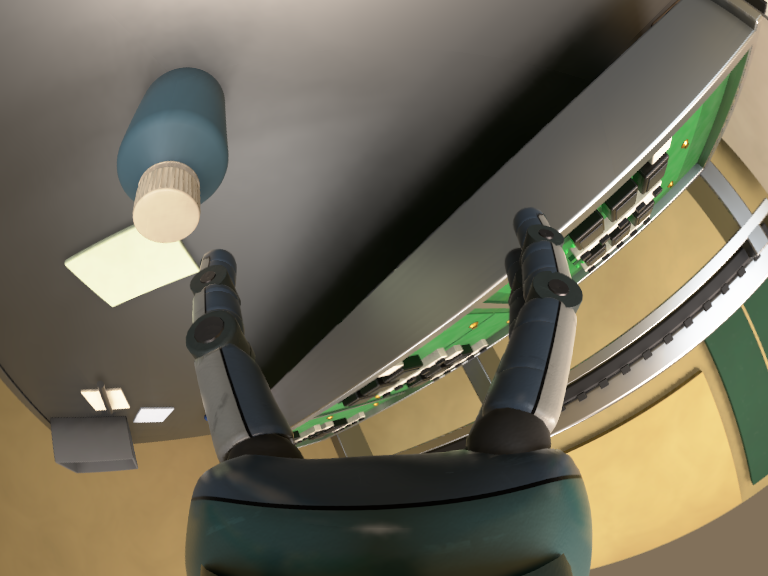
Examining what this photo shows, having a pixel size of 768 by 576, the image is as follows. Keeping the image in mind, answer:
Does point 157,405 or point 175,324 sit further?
point 157,405

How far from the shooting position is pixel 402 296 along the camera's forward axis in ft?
1.131

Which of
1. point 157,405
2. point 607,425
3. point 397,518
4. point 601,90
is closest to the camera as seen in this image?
point 397,518

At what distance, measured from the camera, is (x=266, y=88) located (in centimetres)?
19.2

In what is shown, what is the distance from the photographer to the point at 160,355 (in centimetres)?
42.6

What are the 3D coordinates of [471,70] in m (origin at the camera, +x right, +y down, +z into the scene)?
(0.088, -0.219, 0.245)

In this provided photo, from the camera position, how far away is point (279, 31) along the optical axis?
156 mm

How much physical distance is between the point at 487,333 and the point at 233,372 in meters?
0.590

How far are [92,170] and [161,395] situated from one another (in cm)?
60.0

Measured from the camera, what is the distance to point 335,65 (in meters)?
0.199

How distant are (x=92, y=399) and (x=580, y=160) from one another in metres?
0.899

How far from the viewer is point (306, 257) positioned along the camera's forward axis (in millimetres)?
399

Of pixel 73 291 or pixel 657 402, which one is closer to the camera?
pixel 73 291

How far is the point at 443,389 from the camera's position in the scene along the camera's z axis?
189.8cm

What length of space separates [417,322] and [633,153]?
27.6 centimetres

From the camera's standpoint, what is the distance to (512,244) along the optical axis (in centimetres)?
26.1

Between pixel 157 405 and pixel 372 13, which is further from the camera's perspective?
pixel 157 405

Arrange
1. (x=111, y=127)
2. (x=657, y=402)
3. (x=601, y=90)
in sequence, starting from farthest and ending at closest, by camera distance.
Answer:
(x=657, y=402) > (x=601, y=90) > (x=111, y=127)

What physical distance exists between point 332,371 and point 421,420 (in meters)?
1.797

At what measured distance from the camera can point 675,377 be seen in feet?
3.187

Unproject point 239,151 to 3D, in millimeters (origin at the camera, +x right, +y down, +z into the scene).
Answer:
(-126, -119, 229)

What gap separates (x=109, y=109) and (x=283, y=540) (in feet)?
0.891

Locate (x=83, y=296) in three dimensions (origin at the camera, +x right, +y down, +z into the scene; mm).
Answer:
(-367, 10, 245)
